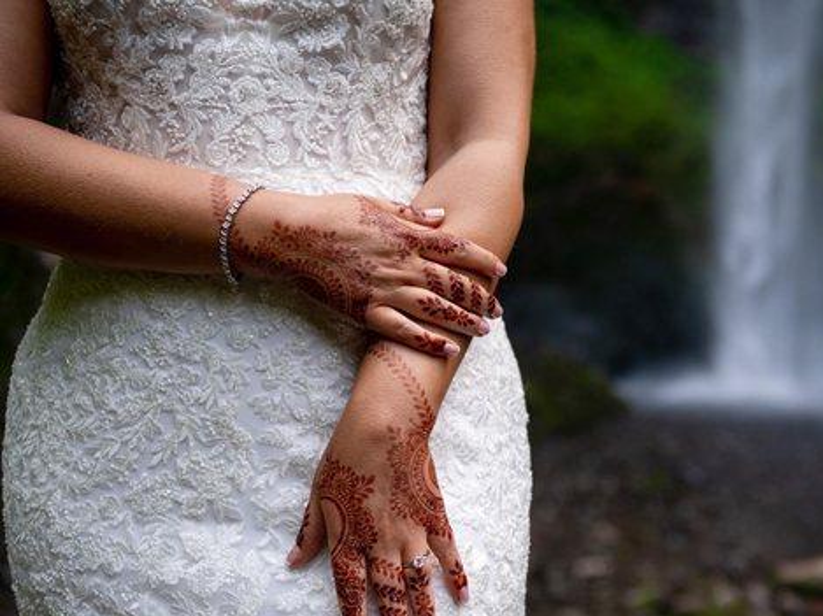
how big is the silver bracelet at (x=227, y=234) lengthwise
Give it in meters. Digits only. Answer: 0.065
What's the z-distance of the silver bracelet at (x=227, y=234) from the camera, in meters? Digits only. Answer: 1.052
